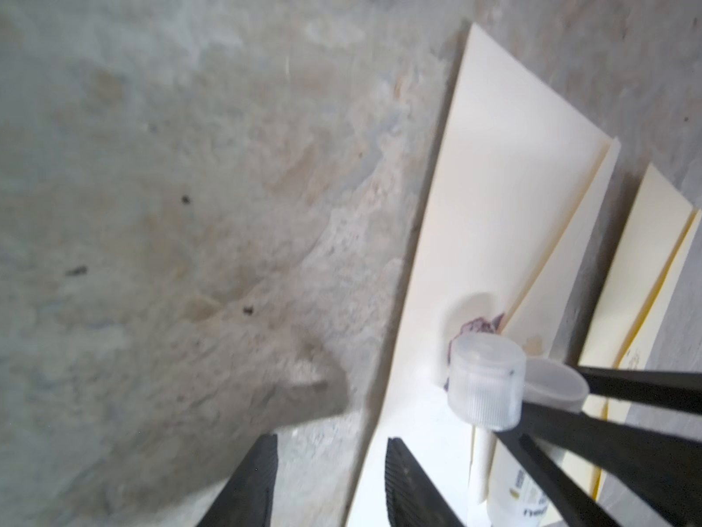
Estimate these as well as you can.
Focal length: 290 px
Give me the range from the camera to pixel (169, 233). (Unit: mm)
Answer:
70 mm.
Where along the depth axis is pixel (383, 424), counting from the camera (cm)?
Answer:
11.6 cm.
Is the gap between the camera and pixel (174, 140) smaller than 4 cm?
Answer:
No.
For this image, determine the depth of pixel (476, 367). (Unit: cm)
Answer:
10.5 cm.
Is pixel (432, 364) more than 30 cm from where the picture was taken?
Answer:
No.
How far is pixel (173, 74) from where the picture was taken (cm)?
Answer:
6.5 cm.
